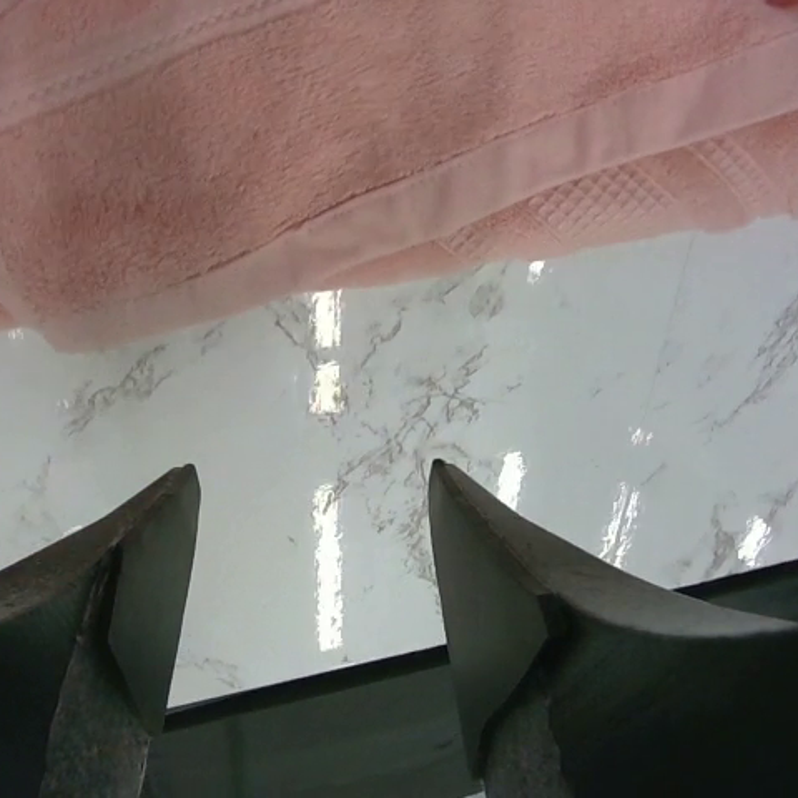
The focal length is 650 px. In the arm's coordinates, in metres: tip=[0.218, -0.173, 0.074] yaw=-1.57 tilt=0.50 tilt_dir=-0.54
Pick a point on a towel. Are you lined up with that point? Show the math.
Towel: at (95, 173)
Going straight down, the gripper lands at: (255, 370)
Offset right in the image ≈ -0.038 m
Offset up in the image ≈ 0.064 m
Image right, in the arm's axes = (cos(yaw), sin(yaw)) = (cos(-1.57), sin(-1.57)) = (0.001, -1.000)
Image up, in the arm's axes = (-sin(yaw), cos(yaw)) = (1.000, 0.001)
Move = offset right × image right + offset up × image up = -0.038 × (0.001, -1.000) + 0.064 × (1.000, 0.001) = (0.064, 0.038) m
New position = tip + move = (0.218, -0.173) + (0.064, 0.038) = (0.282, -0.135) m
Distance to move = √(0.064² + 0.038²) = 0.074 m
Lined up (within 0.02 m)? 0.074 ≥ 0.02, so no
